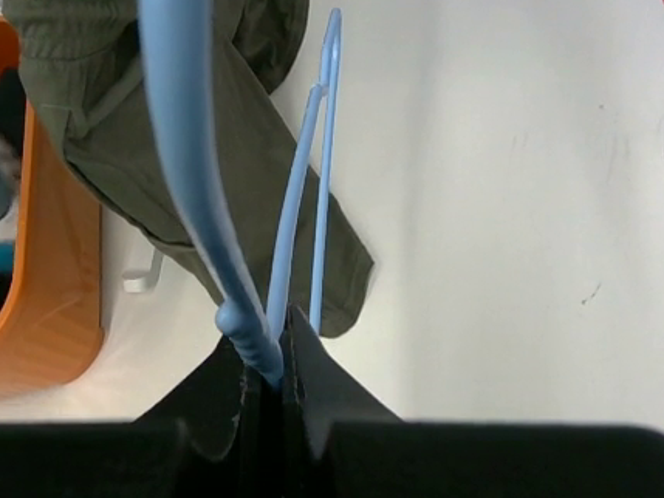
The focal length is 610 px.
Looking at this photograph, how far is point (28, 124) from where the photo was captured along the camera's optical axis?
52.6 cm

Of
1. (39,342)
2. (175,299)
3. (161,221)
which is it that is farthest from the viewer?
(175,299)

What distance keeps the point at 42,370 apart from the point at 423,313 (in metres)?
0.354

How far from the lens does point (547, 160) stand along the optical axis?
58.9 centimetres

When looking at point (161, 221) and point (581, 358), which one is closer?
point (161, 221)

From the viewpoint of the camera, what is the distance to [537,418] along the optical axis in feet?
1.662

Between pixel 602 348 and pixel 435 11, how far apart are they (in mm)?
401

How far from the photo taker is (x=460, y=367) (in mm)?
533

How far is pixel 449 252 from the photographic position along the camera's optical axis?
57.5 cm

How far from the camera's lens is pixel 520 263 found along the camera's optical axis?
557mm

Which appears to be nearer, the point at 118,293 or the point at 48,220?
the point at 48,220

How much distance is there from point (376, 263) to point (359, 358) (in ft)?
0.301

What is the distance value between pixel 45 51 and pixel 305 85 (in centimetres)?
42.0

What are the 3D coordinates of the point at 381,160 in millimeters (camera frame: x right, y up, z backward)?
(50, 91, -627)

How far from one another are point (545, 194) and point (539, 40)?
0.178m

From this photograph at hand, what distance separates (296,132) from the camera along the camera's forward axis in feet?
2.175

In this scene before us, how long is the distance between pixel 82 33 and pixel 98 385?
1.317 ft

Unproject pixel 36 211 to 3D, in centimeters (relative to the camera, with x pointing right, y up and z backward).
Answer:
(-25.6, 3.3, -50.3)

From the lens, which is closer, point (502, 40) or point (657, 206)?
point (657, 206)

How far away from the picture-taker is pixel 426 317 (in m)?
0.556

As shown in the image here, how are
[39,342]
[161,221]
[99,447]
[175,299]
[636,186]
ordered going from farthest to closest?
[175,299]
[636,186]
[39,342]
[161,221]
[99,447]

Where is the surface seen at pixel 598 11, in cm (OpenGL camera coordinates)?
(27.3, 24.5, -63.9)

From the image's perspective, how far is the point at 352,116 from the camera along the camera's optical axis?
655mm
